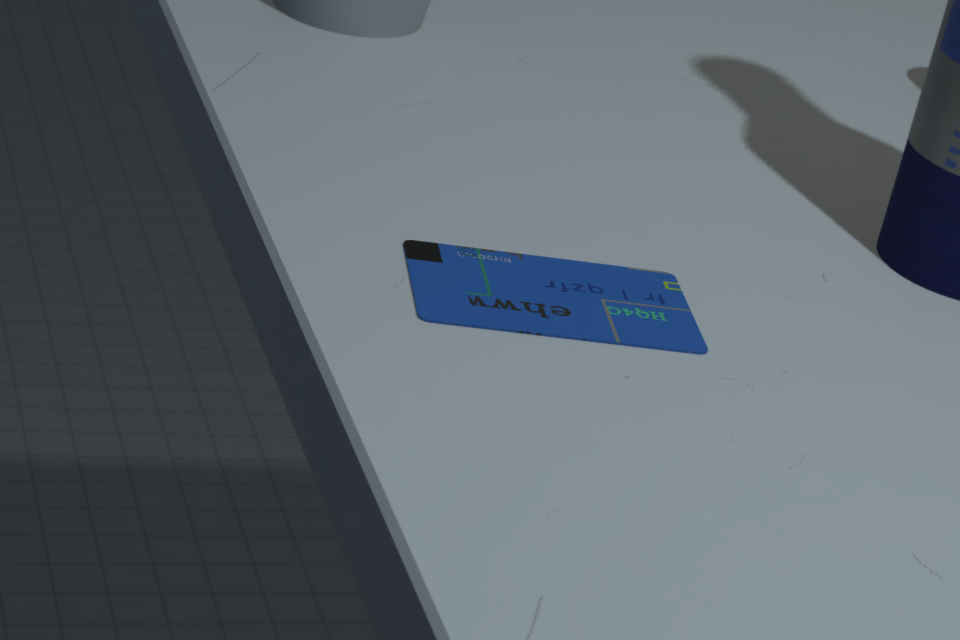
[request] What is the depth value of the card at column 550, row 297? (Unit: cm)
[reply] approximately 64.3 cm
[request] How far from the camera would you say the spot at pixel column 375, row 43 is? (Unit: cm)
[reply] approximately 82.1 cm
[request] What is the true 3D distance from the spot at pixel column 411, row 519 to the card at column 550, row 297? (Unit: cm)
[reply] approximately 14.3 cm
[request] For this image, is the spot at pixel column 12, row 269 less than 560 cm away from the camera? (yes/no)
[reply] yes
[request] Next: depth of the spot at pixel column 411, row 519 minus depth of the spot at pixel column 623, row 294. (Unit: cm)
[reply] approximately -13.9 cm
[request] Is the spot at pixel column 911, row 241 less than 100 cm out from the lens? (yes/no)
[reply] yes
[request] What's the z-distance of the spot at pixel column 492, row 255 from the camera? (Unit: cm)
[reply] approximately 66.2 cm
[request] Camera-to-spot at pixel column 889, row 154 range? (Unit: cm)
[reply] approximately 81.9 cm
